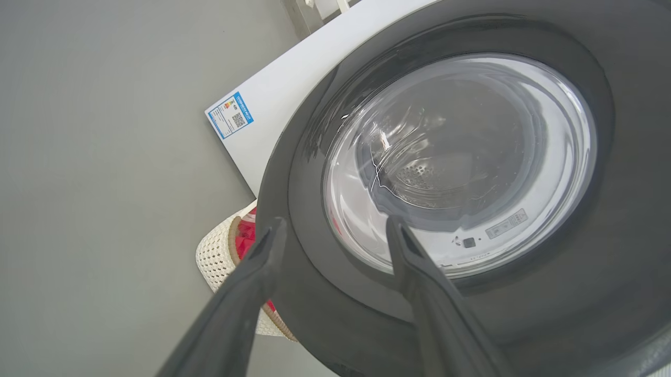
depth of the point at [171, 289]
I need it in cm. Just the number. 43.5
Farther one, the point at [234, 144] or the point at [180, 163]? point at [234, 144]
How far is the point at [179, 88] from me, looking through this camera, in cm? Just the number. 50.5
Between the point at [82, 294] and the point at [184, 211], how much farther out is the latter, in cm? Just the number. 15.2
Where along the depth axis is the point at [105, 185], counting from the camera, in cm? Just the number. 37.5
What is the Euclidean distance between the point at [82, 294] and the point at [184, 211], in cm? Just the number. 19.5
